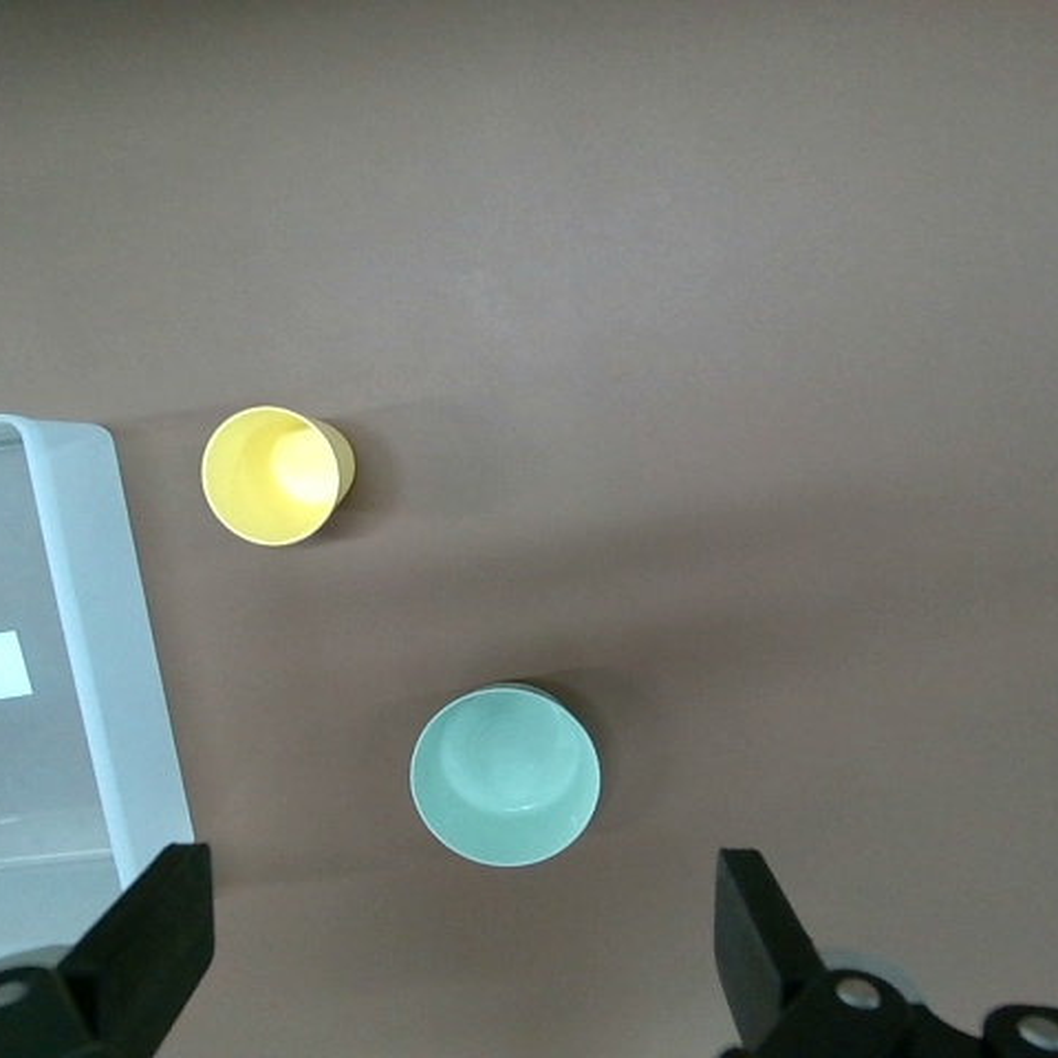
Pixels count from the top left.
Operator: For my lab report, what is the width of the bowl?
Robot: About 12.0 cm.
